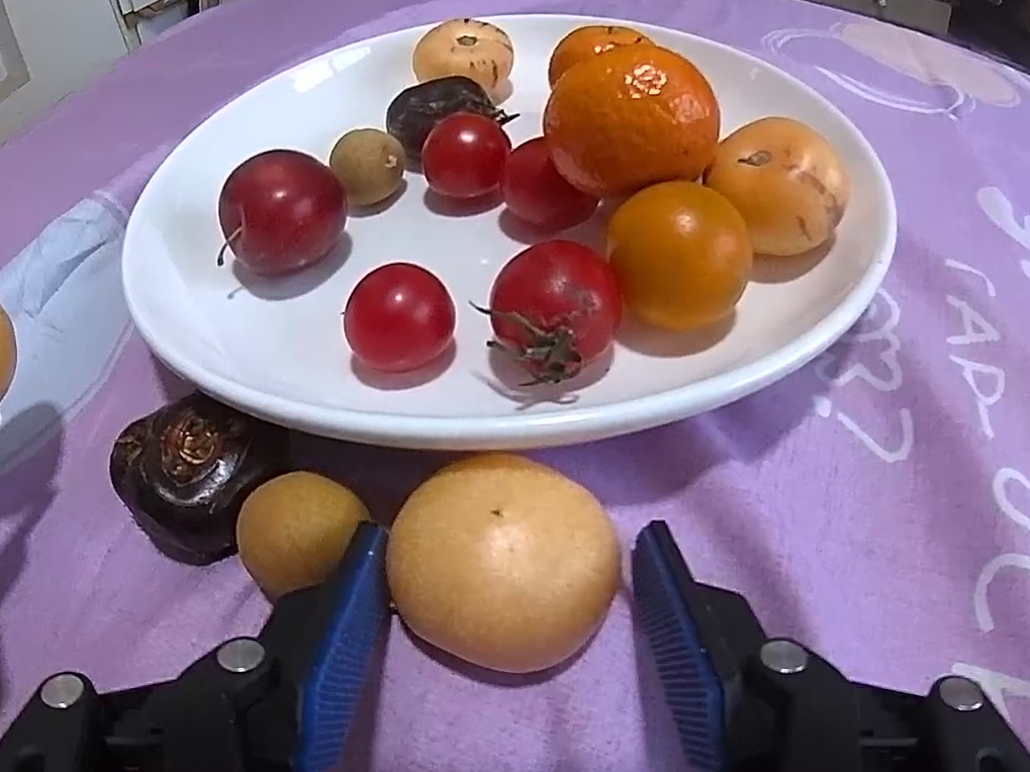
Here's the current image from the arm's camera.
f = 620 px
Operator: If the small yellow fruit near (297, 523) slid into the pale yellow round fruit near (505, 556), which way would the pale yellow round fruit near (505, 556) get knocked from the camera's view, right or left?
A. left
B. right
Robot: B
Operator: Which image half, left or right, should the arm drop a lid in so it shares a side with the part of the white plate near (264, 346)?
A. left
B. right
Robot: A
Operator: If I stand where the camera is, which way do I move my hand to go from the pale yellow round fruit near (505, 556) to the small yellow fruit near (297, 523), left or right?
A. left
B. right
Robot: A
